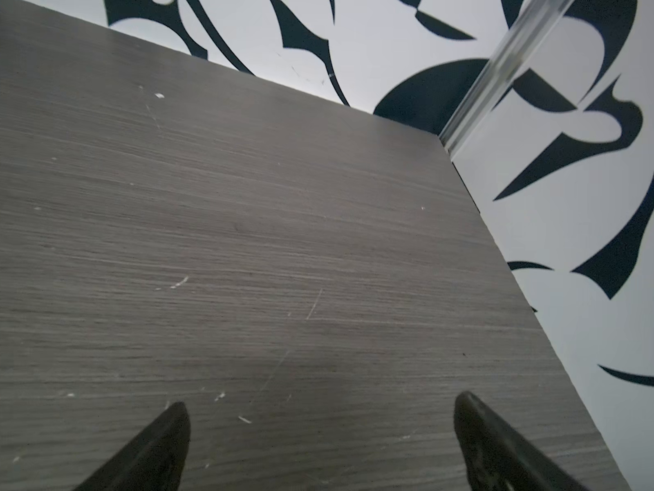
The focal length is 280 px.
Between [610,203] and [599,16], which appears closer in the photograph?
[610,203]

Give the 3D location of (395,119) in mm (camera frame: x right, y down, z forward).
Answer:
(119, -204, 471)

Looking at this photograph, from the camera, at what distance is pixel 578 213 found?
0.303 meters

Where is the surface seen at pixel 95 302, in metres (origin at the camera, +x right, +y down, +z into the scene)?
(-0.129, 0.030, 0.156)

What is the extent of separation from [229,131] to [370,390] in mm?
263

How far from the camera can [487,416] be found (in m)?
0.078

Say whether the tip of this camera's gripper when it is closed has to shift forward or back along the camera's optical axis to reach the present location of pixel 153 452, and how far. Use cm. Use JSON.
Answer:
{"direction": "back", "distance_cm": 2.9}

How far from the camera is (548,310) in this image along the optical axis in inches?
12.63

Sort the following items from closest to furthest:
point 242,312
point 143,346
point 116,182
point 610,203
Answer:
point 143,346, point 242,312, point 116,182, point 610,203

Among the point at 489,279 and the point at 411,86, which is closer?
the point at 489,279

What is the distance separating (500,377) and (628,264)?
0.570 ft

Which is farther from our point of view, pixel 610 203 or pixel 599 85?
pixel 599 85

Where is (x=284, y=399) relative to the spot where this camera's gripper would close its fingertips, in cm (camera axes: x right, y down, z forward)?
(-2.4, 3.3, 6.4)

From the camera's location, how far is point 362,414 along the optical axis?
0.167m

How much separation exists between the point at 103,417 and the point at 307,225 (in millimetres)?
171

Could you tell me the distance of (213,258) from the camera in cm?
19.5

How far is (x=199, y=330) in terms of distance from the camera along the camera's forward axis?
0.165 m

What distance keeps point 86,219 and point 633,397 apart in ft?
1.525

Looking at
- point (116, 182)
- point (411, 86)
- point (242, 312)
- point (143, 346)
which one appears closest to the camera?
point (143, 346)

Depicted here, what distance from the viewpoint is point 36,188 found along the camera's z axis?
18.4 centimetres

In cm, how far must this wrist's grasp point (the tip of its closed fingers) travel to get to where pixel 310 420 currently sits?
7.6

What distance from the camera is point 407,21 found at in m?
0.371

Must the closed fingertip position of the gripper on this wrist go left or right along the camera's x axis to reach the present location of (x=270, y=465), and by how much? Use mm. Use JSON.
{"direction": "left", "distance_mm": 29}

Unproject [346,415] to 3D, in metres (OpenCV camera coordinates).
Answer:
(0.012, 0.094, 0.164)

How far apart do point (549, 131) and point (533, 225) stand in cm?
11.3

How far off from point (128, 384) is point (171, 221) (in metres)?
0.103

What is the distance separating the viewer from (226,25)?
36.1cm
